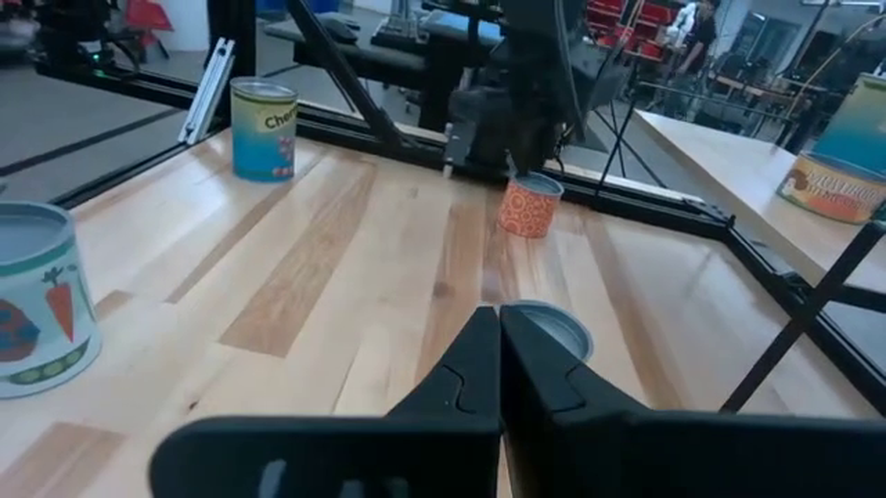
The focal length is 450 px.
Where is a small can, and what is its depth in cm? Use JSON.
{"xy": [263, 98], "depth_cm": 45.3}
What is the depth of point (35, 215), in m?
0.24
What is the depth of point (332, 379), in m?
0.29
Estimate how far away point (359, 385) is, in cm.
29.4
